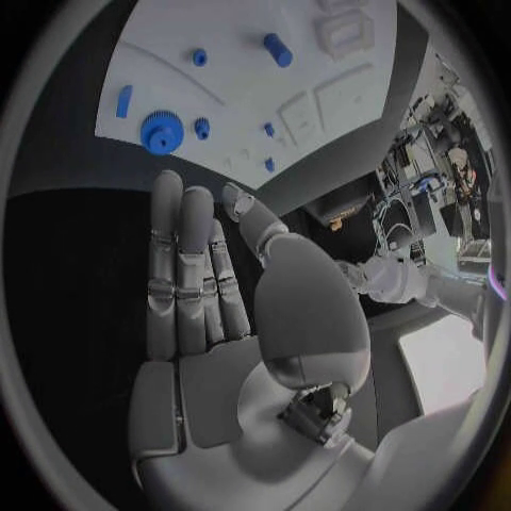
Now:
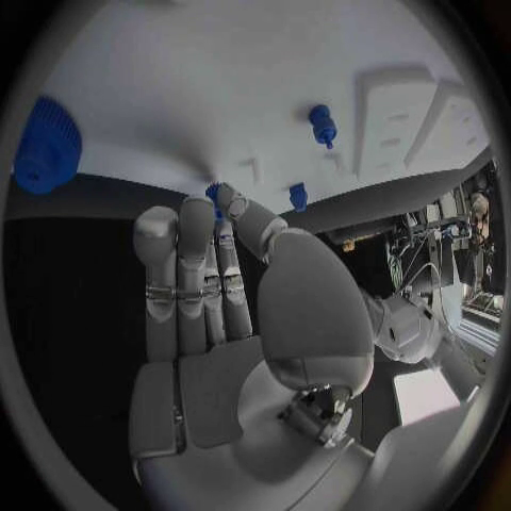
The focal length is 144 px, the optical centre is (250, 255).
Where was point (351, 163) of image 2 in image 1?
[293, 141]
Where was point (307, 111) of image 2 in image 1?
[263, 126]
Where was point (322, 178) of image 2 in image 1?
[280, 153]
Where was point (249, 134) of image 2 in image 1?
[243, 138]
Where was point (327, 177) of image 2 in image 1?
[283, 152]
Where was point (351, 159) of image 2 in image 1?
[291, 139]
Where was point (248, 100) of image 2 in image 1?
[243, 127]
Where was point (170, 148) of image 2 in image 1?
[213, 146]
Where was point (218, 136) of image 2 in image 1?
[232, 141]
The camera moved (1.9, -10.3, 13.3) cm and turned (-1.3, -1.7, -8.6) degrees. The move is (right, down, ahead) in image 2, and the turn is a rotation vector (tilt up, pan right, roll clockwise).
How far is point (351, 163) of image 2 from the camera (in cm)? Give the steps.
Match in image 1: (293, 141)
Lens distortion: too large to triangulate
Estimated depth: about 11.3 cm
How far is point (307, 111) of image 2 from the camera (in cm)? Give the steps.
Match in image 1: (263, 126)
Lens distortion: too large to triangulate
Estimated depth: about 6.5 cm
